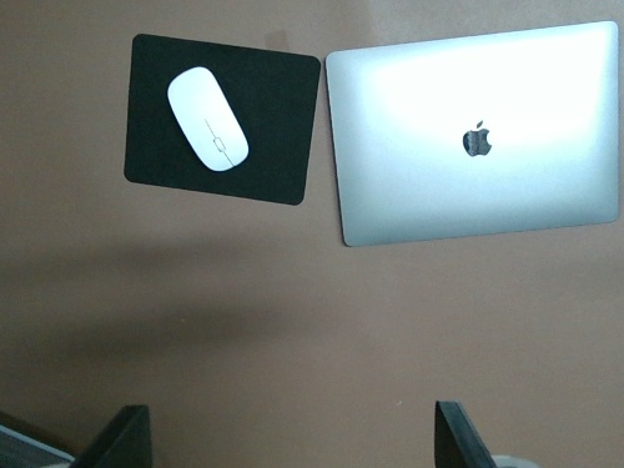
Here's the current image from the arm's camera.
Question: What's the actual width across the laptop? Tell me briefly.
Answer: 8.2 inches

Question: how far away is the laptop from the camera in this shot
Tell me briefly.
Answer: 20.4 inches.

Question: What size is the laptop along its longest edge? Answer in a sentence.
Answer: It's 12.0 inches long.

